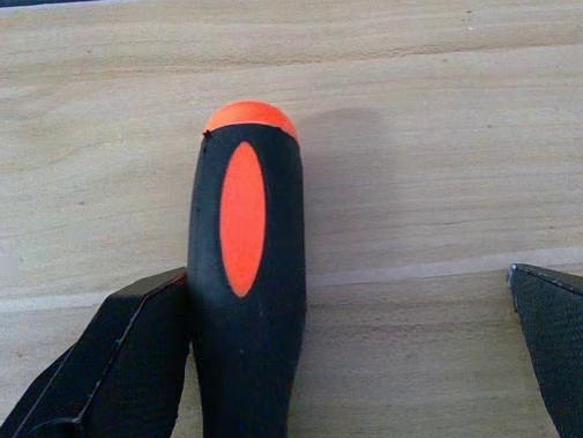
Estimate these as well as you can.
Question: Out of the spot at pixel (543,294) and the spot at pixel (393,61), which is closer in?
Answer: Out of the spot at pixel (543,294) and the spot at pixel (393,61), closest to the camera is the spot at pixel (543,294).

Question: Tell me the distance from the viewpoint to the spot at pixel (363,277).
Answer: Measured from the camera, the spot at pixel (363,277) is 10.8 centimeters away.

Question: Check the photo: how much farther is the spot at pixel (354,86) than the spot at pixel (393,234)?
Answer: Seen from the camera, the spot at pixel (354,86) lies further off than the spot at pixel (393,234) by about 2.0 centimeters.

Question: How far does the camera sit from the spot at pixel (393,347)?
Answer: The distance from the camera to the spot at pixel (393,347) is 10.0 centimeters.

Question: Estimate the distance from the camera to the spot at pixel (231,148).
Answer: The distance between the lens and the spot at pixel (231,148) is 9.9 centimeters.

Question: The spot at pixel (393,61) is how far from the spot at pixel (393,234)?
Answer: distance from the spot at pixel (393,234) to the spot at pixel (393,61) is roughly 5.6 centimeters

Question: What is the direct line distance between the spot at pixel (393,347) and the spot at pixel (354,86)?
Answer: The direct distance between the spot at pixel (393,347) and the spot at pixel (354,86) works out to 7.5 centimeters.

